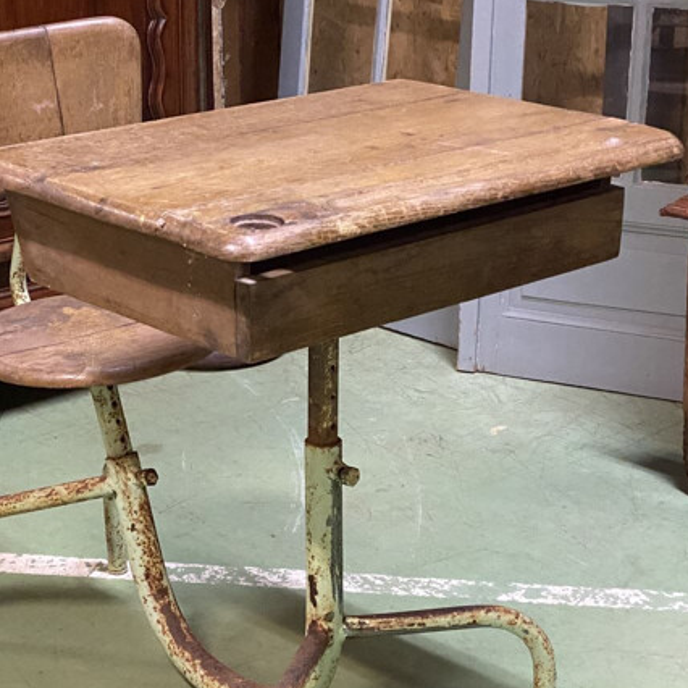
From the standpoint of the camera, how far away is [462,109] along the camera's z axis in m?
2.62

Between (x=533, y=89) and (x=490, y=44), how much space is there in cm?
14

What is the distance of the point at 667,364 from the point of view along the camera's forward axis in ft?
12.8

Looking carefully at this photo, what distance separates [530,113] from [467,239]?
40 centimetres

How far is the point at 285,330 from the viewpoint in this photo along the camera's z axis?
2061mm

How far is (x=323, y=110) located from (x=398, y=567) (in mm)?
893

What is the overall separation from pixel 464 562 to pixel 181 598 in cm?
51

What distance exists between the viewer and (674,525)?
130 inches

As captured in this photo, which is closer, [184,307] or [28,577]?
[184,307]

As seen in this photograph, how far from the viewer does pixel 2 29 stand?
3.62 metres

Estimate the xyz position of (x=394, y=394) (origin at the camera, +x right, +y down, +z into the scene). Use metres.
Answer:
(0.11, 0.11, 3.95)

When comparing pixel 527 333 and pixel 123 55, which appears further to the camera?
pixel 527 333

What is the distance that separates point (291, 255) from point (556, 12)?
1.96 meters

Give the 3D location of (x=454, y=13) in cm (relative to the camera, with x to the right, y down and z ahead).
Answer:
(25, -75, 406)

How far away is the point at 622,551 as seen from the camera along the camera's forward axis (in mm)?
3189

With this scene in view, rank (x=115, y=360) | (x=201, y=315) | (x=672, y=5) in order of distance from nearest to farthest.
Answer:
(x=201, y=315), (x=115, y=360), (x=672, y=5)

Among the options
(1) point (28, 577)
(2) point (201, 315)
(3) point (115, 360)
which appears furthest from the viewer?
(1) point (28, 577)

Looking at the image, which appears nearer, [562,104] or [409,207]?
[409,207]

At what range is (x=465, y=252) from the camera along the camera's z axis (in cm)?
225

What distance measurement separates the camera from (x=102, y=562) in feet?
10.3

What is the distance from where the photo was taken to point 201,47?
4045 millimetres

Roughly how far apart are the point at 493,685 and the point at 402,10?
6.36 ft

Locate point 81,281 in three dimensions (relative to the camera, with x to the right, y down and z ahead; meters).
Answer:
(-0.34, -0.08, 2.28)
